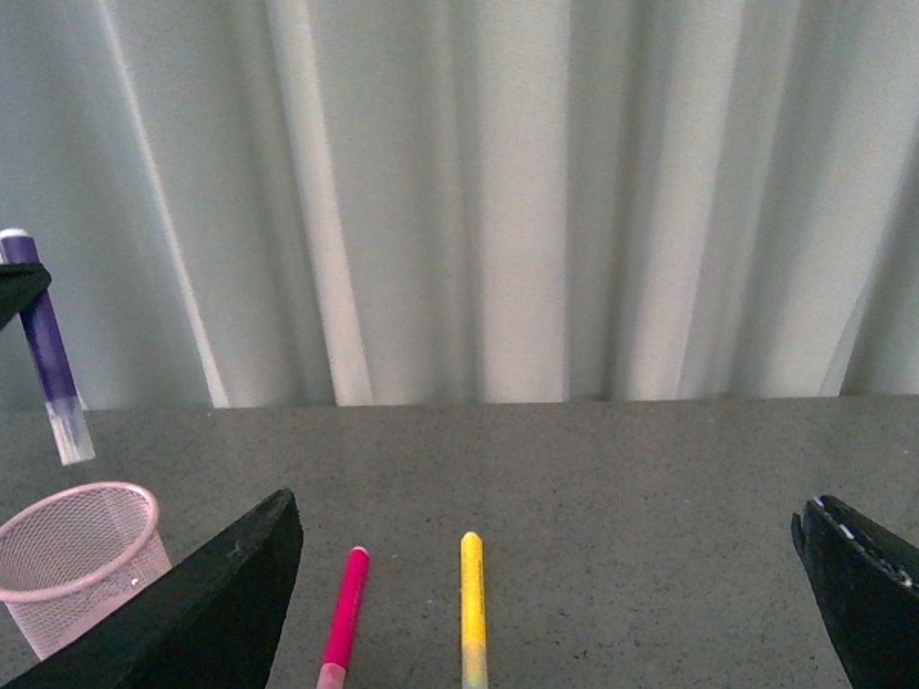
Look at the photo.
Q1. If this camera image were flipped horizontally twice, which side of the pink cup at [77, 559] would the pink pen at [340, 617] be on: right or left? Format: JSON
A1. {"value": "right"}

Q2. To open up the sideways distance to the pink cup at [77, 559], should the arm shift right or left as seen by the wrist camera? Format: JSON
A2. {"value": "right"}

